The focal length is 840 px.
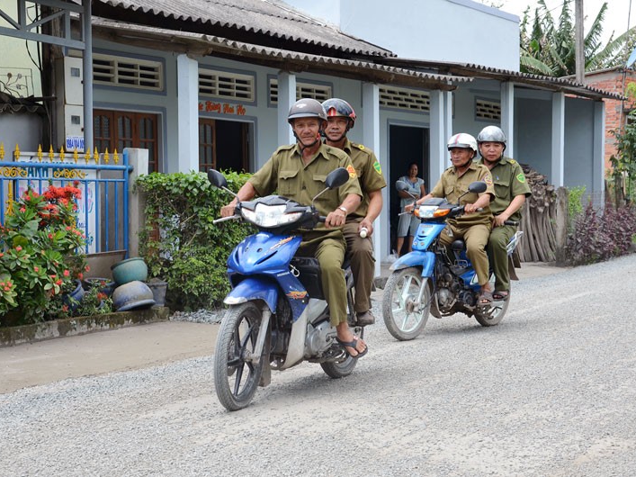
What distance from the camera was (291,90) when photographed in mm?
11763

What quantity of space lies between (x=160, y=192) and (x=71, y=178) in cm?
93

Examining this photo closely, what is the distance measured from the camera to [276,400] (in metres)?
5.29

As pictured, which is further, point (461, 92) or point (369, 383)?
point (461, 92)

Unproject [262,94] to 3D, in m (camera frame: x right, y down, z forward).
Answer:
(-0.90, -2.32, 13.53)

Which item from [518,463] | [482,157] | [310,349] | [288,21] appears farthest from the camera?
[288,21]

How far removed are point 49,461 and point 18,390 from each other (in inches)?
73.2

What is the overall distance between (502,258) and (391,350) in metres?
1.70

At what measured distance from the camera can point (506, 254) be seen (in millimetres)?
8077

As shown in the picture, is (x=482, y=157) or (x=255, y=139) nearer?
(x=482, y=157)

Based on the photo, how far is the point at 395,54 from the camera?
52.1 feet

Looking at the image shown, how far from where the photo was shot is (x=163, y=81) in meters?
11.9

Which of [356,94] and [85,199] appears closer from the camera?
[85,199]

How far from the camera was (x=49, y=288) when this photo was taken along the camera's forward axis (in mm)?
7415

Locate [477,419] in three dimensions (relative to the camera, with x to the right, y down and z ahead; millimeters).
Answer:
(897, 1021, 4761)

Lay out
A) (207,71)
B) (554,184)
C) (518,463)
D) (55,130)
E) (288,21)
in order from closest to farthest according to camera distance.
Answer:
(518,463)
(55,130)
(207,71)
(288,21)
(554,184)

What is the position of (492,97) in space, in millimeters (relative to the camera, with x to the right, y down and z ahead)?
(3936, -3176, 19063)

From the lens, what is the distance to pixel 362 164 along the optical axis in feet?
20.2

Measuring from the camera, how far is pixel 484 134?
831cm

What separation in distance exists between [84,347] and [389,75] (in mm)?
7199

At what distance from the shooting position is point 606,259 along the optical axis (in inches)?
614

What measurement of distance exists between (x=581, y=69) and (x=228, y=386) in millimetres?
22950

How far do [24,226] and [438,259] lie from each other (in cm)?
374
